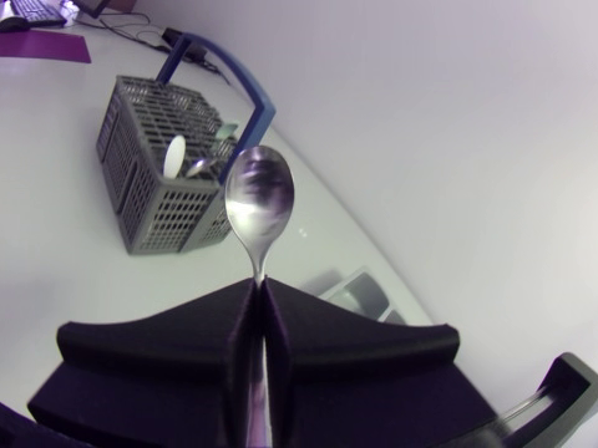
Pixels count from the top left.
### the point at x=42, y=144 further from lens than the spoon at x=258, y=198
(yes/no)
Yes.

### How far is the point at x=176, y=244 from where the picture was taken? Tell me briefly.
Approximately 0.309m.

### In the actual world, the point at x=471, y=169 is how far from the spoon at x=258, y=198? Tell me briefly.
They're about 0.671m apart.

### The point at x=365, y=106 — depth? Tell me briefly.
That's 0.722m.

### whether the point at x=51, y=254 is farther from the viewer than the point at x=450, y=39
(yes/no)
No.

### Between the point at x=471, y=169 and the point at x=151, y=173, which is nearer the lens? Tell me briefly.
The point at x=151, y=173 is the nearer one.

### If you measured straight from the point at x=51, y=254 to the point at x=42, y=144 with a ruler, what would you get? Tell me briefly.
Around 0.188m.

